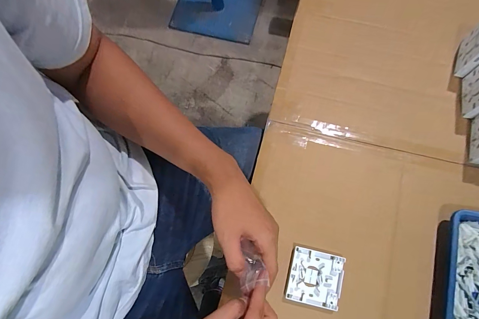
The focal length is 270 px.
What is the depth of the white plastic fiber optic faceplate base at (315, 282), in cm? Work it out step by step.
Opposite edges: (288, 272), (342, 285)
Physical size ≈ 9.4 cm
Size in pixels = √((342 − 288)² + (285 − 272)²) = 56 px
Depth = focal length × physical size / size in pixels = 270 × 9.4 / 56 = 45.3 cm
